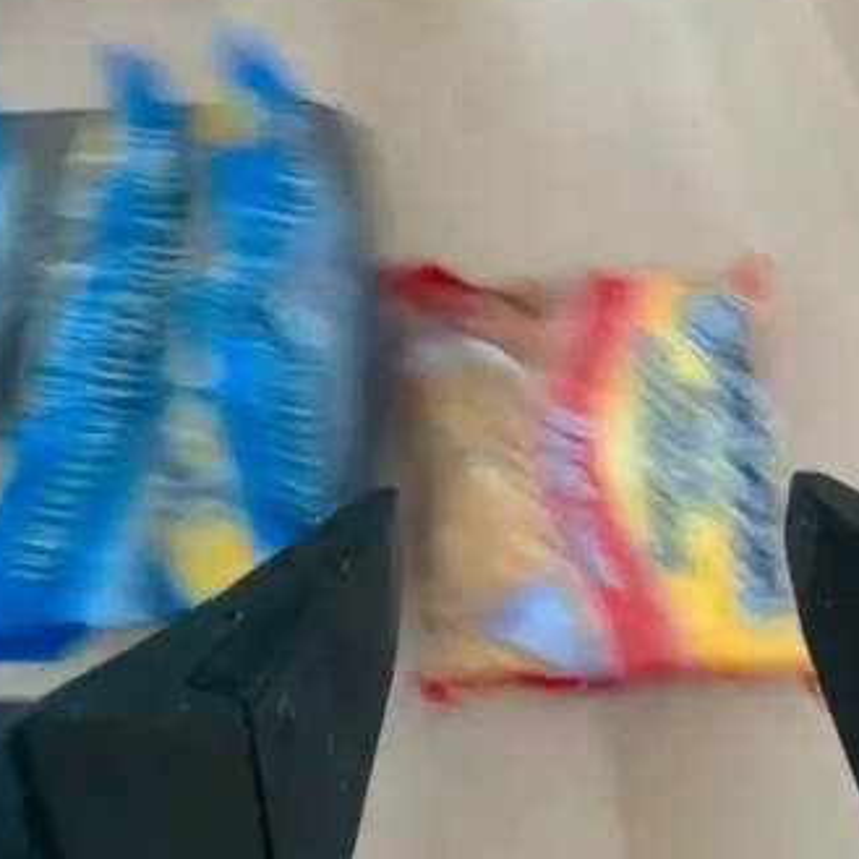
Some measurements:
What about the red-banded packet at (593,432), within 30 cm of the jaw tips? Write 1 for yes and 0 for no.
1
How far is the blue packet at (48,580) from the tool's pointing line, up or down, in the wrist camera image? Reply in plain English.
Approximately 4 cm down.
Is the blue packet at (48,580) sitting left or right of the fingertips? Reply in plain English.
Confirmed: left.
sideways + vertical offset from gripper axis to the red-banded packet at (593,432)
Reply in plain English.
It's 2 cm right and 4 cm down in the gripper's frame.
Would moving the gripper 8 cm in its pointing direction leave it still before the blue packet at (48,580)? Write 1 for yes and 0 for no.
0
